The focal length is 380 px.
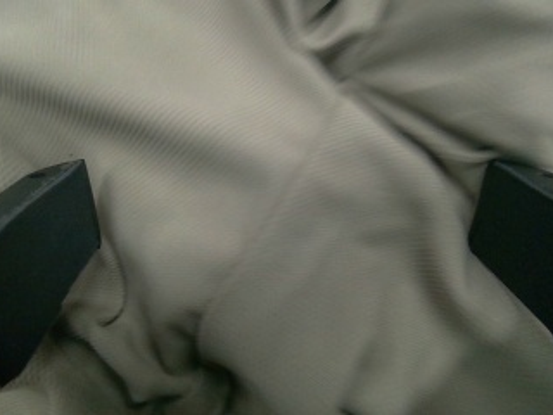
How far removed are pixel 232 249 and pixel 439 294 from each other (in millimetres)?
48

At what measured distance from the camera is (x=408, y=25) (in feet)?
0.28

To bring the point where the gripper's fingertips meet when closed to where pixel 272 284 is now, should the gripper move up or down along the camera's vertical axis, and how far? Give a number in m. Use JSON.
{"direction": "down", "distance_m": 0.021}

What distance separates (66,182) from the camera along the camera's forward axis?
7.0cm

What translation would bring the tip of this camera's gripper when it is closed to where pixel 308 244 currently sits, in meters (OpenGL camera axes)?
(0.007, -0.013, 0.024)

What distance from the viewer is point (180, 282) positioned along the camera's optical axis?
8.4 centimetres

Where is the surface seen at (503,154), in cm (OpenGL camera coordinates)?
(4.4, 1.0, -7.4)

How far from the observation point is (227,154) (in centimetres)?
8.4

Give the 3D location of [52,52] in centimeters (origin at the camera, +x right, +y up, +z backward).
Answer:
(-5.2, 3.6, -8.4)

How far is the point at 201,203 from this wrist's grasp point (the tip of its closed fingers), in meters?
0.03

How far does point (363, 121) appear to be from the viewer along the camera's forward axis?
8.8cm

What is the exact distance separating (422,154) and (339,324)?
4.2 centimetres

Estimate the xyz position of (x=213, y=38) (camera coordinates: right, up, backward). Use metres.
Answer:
(-0.016, 0.043, -0.095)

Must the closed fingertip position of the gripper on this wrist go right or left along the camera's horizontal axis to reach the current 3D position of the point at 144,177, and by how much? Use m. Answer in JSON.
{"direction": "left", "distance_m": 0.031}

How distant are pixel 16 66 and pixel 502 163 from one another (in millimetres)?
104

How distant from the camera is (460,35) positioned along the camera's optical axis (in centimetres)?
8.1

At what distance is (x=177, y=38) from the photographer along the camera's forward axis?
9.4cm

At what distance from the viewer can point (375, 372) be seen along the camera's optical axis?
0.275 feet

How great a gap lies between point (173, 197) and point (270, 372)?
0.04 meters

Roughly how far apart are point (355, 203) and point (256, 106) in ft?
0.11

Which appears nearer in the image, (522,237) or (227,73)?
(522,237)

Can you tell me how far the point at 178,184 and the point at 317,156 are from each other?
0.03 metres

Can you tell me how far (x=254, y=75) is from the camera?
0.09 meters

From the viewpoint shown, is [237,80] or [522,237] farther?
[237,80]
